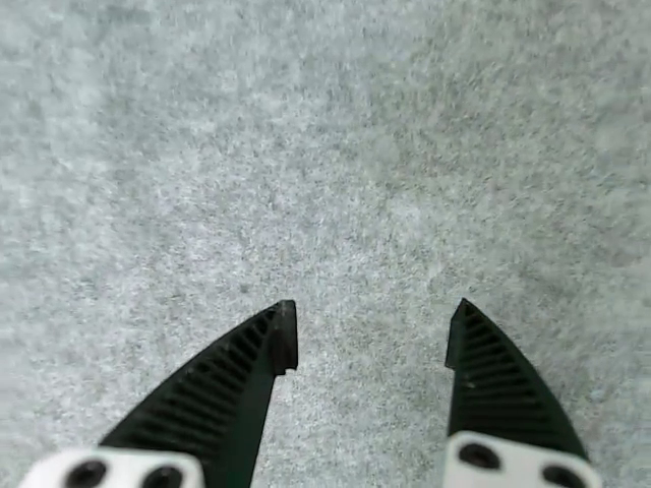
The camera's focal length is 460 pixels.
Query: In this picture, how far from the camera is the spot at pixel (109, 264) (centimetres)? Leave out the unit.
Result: 19.6
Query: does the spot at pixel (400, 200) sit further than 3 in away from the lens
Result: yes
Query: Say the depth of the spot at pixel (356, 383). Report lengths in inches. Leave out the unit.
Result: 8.3
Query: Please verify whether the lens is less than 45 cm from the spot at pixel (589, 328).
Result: yes
